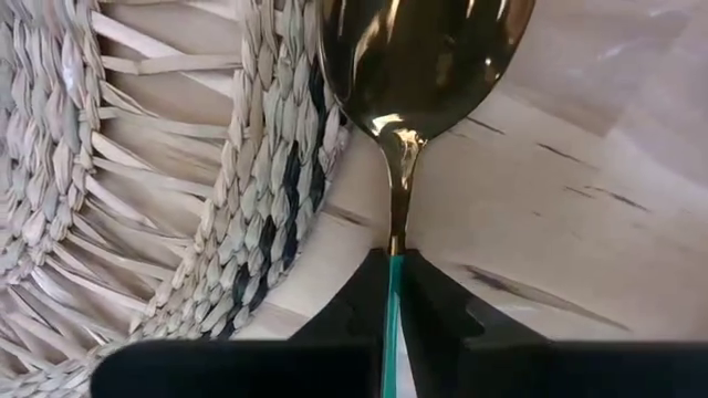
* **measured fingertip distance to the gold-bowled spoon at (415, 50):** 6.0cm
